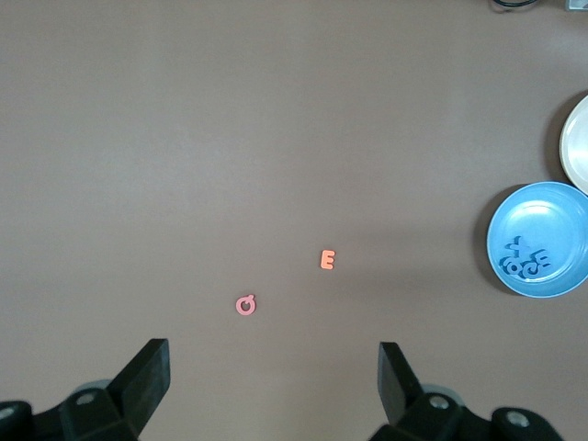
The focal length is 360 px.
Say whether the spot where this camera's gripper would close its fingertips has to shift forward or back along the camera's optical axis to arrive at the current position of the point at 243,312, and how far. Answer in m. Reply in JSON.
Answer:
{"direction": "forward", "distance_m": 0.456}

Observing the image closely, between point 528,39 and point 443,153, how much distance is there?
23.9 cm

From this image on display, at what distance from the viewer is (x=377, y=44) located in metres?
0.595

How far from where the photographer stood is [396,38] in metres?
0.595

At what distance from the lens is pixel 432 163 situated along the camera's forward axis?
611 mm

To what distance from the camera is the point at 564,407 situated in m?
0.647

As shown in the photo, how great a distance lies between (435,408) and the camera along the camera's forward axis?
0.102 metres

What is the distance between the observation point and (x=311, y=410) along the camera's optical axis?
0.642 metres

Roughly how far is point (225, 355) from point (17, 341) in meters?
0.369

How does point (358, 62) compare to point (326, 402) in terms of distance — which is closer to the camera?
point (358, 62)

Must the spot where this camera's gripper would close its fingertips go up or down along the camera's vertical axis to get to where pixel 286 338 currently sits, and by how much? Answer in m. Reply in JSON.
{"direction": "down", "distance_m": 0.140}

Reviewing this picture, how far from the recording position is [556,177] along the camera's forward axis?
61.5cm

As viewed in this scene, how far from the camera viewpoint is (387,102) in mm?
603

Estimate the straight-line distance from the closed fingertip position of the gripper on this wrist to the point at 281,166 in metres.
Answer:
0.473

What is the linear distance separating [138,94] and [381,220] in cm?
46.6

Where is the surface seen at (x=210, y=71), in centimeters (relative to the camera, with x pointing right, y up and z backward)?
(-14.4, 25.7, -59.5)

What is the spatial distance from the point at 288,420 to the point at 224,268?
0.301 metres

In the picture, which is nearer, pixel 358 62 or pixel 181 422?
pixel 358 62

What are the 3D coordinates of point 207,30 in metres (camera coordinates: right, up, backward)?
(-0.150, 0.323, -0.590)

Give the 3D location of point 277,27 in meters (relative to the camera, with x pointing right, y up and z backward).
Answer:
(-0.032, 0.330, -0.591)

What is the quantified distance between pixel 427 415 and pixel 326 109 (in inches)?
22.09

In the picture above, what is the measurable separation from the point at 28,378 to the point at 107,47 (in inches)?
23.52

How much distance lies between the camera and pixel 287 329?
0.630 metres

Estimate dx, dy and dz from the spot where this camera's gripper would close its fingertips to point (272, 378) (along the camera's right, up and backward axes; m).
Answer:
(-0.034, -0.215, -0.473)
